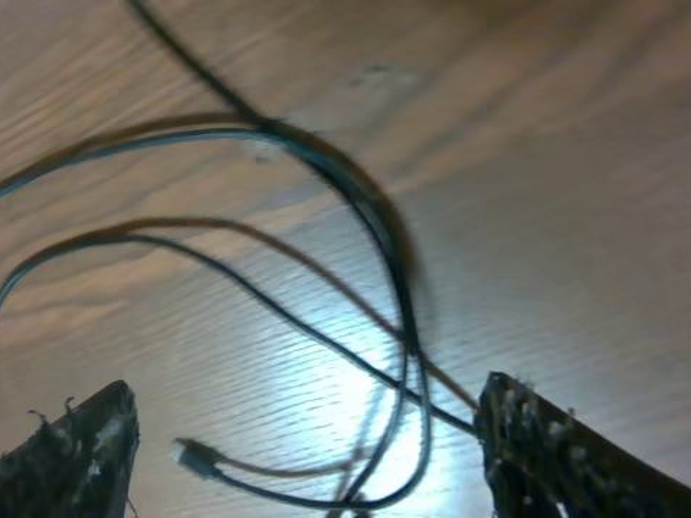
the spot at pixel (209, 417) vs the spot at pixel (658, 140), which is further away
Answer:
spot at pixel (209, 417)
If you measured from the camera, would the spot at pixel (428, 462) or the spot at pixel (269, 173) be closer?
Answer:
spot at pixel (269, 173)
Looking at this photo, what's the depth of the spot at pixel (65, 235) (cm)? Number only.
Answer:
23.8
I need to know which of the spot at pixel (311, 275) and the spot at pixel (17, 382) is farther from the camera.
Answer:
spot at pixel (17, 382)
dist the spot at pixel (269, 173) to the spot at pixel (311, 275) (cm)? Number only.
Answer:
5.4
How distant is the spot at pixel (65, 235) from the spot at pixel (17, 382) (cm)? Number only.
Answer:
10.8
